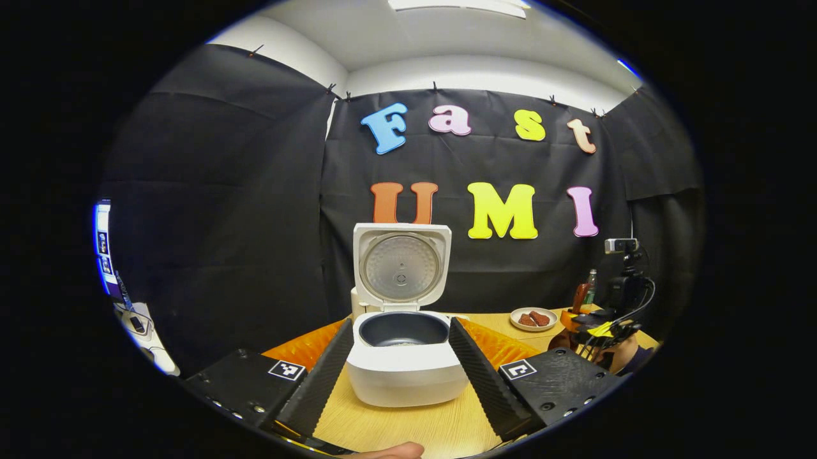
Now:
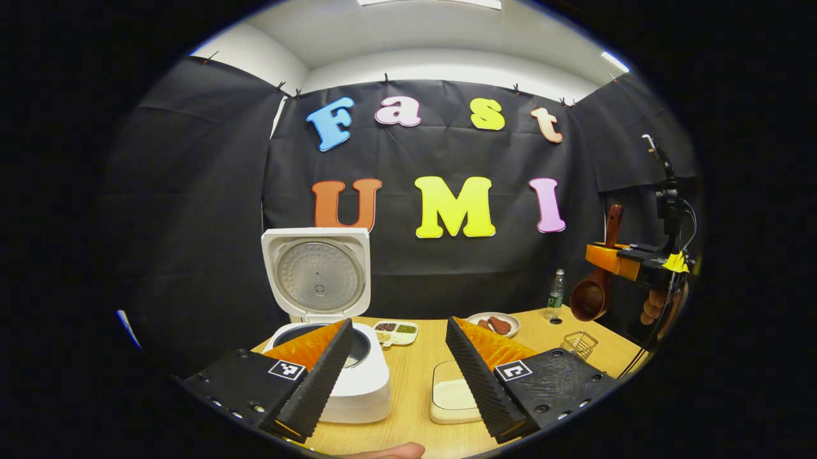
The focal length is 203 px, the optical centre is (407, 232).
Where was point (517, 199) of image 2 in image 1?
[557, 205]
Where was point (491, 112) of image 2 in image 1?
[532, 123]
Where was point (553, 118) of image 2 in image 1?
[586, 130]
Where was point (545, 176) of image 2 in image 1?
[581, 185]
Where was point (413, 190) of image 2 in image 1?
[466, 195]
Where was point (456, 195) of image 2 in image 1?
[503, 200]
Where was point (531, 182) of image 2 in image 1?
[569, 190]
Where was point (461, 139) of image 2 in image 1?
[508, 148]
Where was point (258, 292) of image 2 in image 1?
[311, 286]
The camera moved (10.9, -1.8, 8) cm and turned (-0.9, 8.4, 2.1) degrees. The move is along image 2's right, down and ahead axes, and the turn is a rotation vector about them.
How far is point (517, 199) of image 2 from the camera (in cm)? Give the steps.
In image 1: (557, 205)
Lens distortion: too large to triangulate
Depth ≈ 80.6 cm
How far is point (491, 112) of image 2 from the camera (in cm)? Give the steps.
In image 1: (532, 123)
Lens distortion: too large to triangulate
Depth ≈ 80.4 cm
